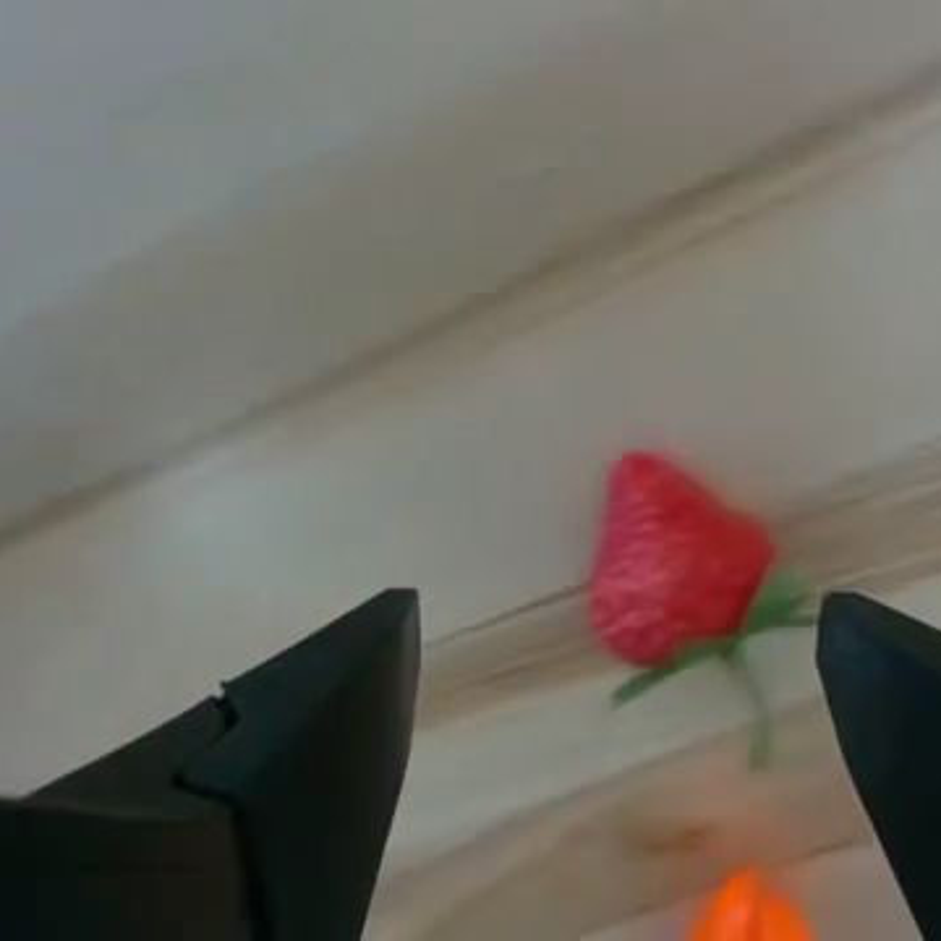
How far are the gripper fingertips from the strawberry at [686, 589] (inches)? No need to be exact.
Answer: About 2 in straight-line.
